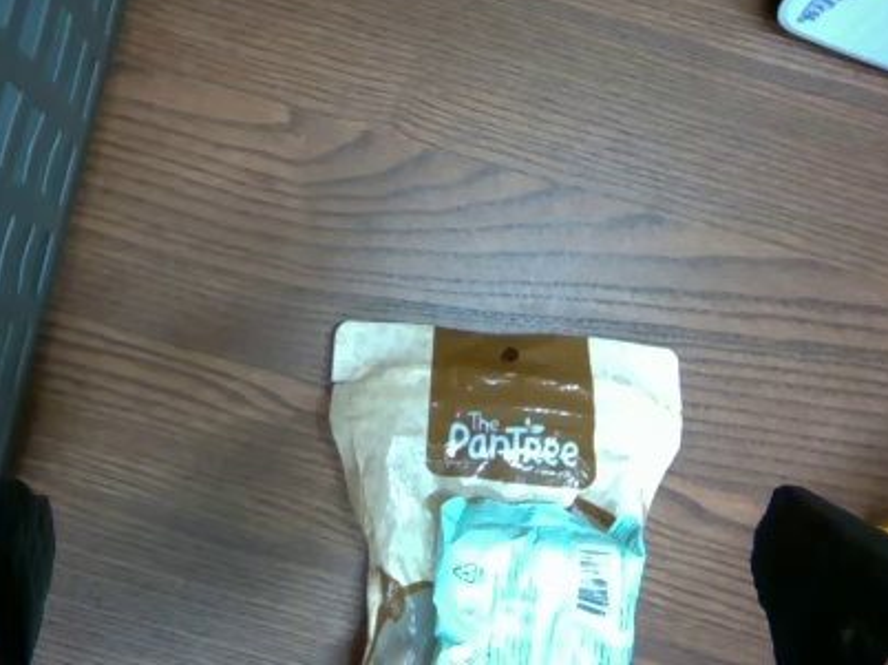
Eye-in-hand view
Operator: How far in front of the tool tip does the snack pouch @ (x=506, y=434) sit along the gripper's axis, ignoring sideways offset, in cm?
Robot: 16.5
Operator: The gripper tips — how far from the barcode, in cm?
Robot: 20.7
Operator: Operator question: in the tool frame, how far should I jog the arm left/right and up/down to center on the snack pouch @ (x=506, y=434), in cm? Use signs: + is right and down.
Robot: [4.9, 11.9]
